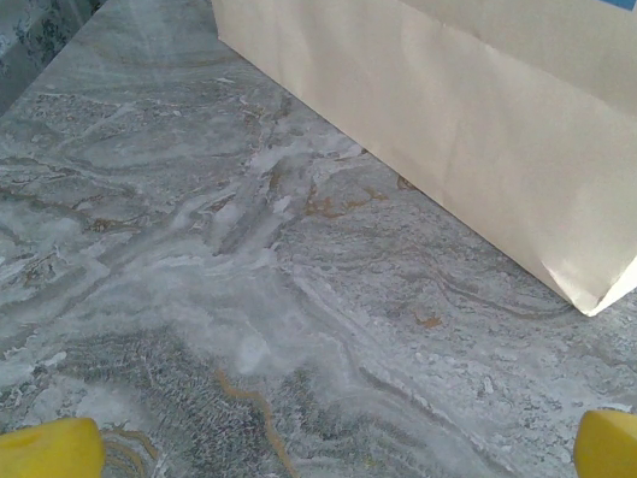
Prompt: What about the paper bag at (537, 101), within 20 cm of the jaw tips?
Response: Yes

